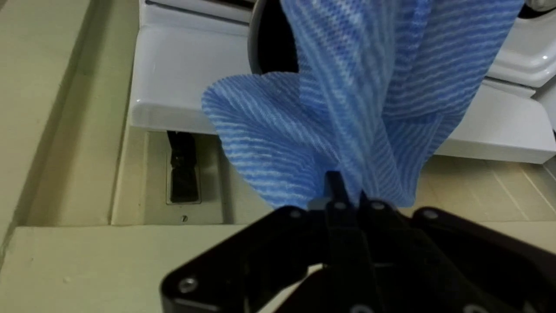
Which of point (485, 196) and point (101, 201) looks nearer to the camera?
point (101, 201)

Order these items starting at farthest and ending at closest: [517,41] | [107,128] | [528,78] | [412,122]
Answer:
[528,78], [517,41], [107,128], [412,122]

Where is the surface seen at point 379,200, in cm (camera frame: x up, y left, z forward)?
(-1.7, -4.1, 13.1)

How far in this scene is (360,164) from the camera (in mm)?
156

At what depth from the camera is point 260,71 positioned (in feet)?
0.80

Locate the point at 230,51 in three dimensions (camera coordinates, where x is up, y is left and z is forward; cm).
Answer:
(10.8, 5.0, 32.3)

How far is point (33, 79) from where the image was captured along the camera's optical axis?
0.34 metres

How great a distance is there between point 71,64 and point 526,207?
698 mm

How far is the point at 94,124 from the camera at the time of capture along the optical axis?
13.53 inches

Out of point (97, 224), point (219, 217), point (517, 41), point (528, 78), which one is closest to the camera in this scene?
point (97, 224)

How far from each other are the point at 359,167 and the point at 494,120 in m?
0.41

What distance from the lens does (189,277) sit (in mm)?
88

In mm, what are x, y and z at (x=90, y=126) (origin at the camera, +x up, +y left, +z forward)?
(33, 202, 340)

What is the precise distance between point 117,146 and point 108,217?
3.27 inches

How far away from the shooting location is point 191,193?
324 millimetres

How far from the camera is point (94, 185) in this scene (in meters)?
0.30

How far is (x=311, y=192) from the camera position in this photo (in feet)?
0.55

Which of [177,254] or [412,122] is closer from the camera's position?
[412,122]

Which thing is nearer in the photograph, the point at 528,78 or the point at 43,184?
the point at 43,184

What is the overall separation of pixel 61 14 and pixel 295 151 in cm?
41.9

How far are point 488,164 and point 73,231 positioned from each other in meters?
0.63

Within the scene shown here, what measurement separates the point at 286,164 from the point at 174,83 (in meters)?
0.16

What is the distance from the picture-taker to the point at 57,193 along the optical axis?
0.29m
